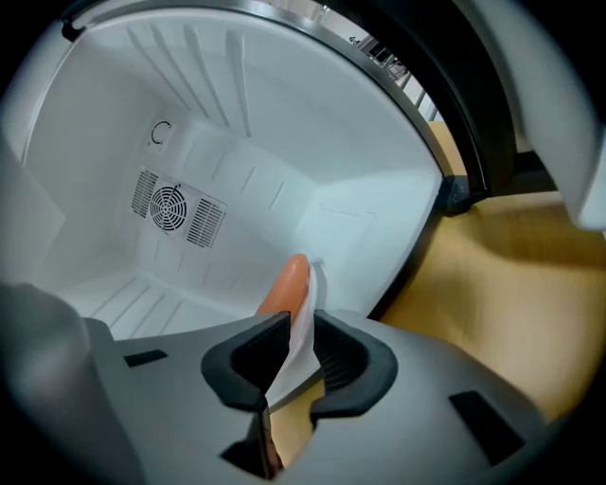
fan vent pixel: column 170, row 205
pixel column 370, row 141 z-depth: 9cm
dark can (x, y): Dark can not found
